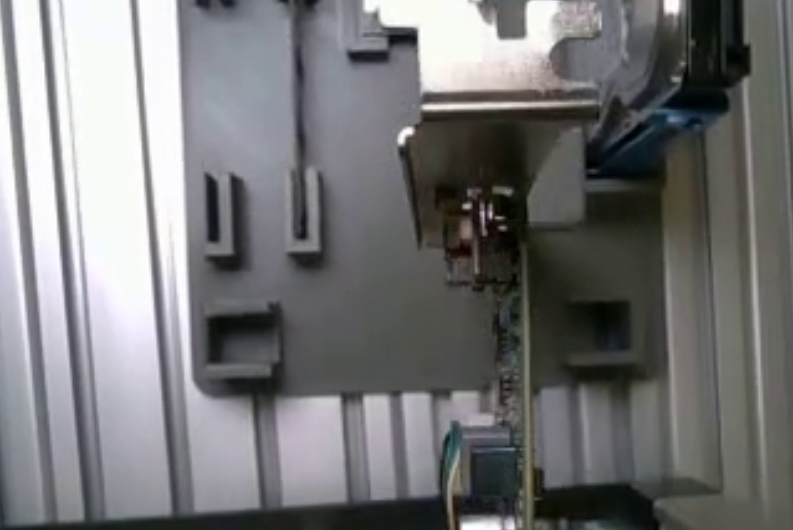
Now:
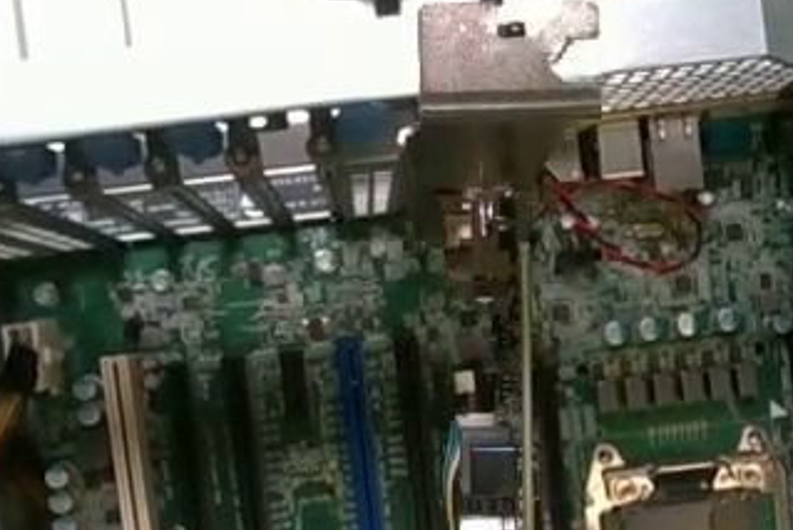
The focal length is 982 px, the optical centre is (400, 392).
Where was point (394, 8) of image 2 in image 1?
[270, 411]
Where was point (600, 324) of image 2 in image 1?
out of view
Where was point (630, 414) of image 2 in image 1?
out of view
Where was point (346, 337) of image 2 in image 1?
out of view
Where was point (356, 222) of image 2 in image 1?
out of view
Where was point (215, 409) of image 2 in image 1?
out of view
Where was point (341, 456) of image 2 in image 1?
out of view
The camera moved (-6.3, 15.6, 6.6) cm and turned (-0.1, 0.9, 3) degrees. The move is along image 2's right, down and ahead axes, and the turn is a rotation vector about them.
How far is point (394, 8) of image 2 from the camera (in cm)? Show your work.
Same point in image 1: (270, 411)
Lens distortion: small
Without the rotation = (270, 411) rotated by (0.1, -0.9, -3) degrees = (255, 417)
Disparity in y = 417 − 8 = 409 px
Pixels from centre = 417 − 392 = 25 px
Depth = (focal length × move down − pixels from centre × move ahead) ÷ disparity = (982 × 15.6 − 25 × 6.6) ÷ 409 = (15319.2 − 165) ÷ 409 = 15154.2 ÷ 409 = 37.1 cm
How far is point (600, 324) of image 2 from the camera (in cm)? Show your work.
Same point in image 1: out of view, so can't triangulate
Depth ≈ 35.7 cm
